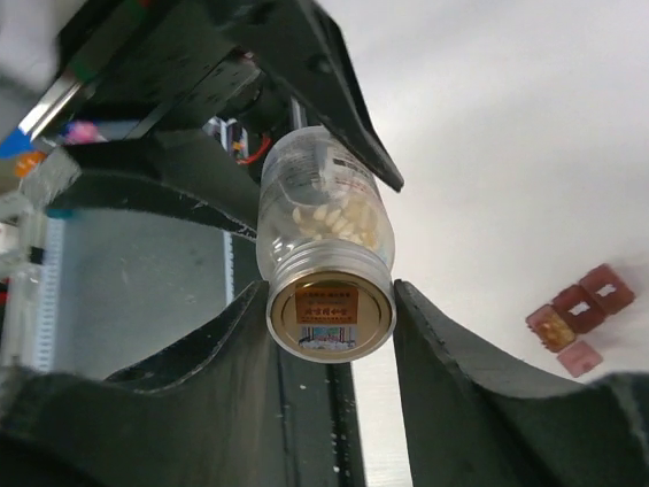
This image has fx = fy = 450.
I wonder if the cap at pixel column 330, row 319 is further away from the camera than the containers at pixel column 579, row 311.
nope
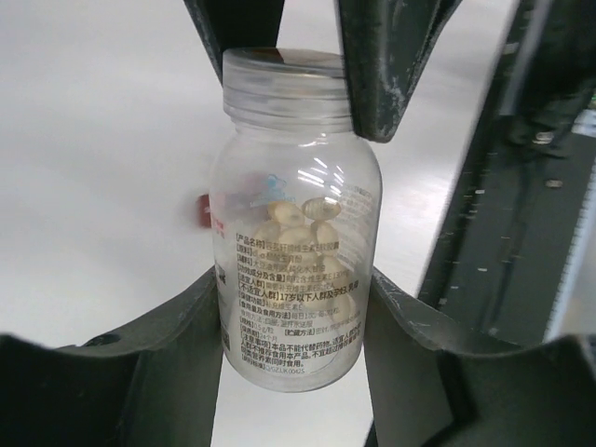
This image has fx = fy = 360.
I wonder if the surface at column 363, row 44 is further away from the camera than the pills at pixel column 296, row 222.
nope
